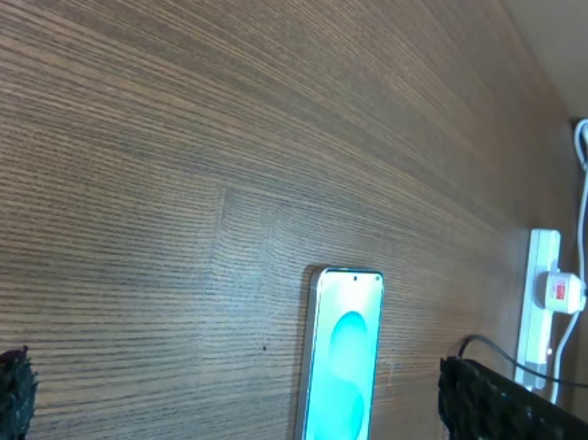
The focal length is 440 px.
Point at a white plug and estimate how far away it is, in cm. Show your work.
Pixel: (564, 298)
Opposite edges: (563, 311), (568, 273)
Apparent size = √((568 - 563)² + (311 - 273)²) = 38 px
True size ≈ 4.7 cm
Depth = focal length × true size / apparent size = 440 × 4.7 / 38 = 54.4 cm
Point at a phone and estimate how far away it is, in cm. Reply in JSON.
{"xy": [347, 289], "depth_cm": 26.5}
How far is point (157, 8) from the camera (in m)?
0.179
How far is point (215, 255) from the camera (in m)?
0.204
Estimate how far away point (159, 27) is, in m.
0.179
